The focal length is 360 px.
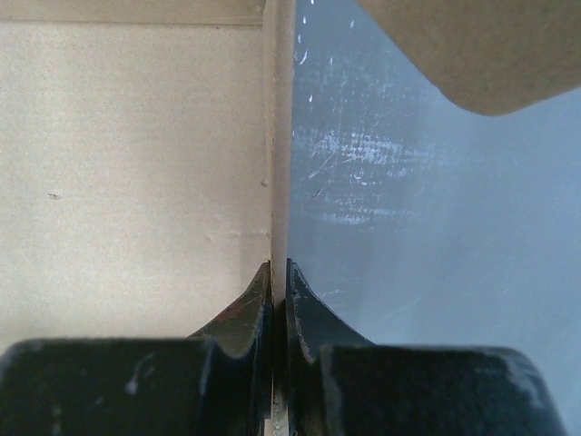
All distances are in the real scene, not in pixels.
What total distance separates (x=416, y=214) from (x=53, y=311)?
0.587ft

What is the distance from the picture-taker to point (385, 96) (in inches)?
5.72

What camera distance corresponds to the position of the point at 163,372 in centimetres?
3.1

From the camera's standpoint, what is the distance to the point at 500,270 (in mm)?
178

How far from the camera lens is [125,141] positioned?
144 millimetres

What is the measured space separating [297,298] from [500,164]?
0.118 metres

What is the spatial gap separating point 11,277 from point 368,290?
168 millimetres

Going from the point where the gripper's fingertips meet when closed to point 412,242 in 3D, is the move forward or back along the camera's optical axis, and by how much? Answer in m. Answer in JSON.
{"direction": "forward", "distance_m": 0.021}

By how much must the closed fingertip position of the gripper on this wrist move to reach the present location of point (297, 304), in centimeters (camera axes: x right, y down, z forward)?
(0.6, 0.3, -5.1)

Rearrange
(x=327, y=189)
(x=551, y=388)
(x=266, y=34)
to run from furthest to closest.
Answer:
(x=551, y=388)
(x=327, y=189)
(x=266, y=34)

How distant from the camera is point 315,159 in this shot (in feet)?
0.501

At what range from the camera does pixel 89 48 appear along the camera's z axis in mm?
131

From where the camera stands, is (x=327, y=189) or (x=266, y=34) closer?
(x=266, y=34)

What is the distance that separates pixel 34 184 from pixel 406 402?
16.9 cm

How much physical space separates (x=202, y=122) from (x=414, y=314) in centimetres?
14.0

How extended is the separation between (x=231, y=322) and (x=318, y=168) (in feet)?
0.288

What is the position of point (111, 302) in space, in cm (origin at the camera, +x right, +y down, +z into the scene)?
(-8.6, 3.9, 17.0)

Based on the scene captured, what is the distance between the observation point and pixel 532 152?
0.157 m

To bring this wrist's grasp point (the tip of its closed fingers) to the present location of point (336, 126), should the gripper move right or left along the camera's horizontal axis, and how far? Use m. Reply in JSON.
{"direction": "right", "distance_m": 0.023}

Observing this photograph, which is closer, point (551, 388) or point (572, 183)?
point (572, 183)

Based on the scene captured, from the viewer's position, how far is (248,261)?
166 mm

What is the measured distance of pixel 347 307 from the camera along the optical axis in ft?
0.592

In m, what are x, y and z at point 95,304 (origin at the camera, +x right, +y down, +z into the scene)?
(-0.094, 0.040, 0.170)

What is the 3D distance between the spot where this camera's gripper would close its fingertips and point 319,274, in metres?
0.030

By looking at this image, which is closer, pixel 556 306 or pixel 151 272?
pixel 151 272

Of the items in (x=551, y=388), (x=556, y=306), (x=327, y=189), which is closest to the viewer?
(x=327, y=189)

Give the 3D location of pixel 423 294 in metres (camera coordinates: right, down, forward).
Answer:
(0.068, 0.038, 0.181)
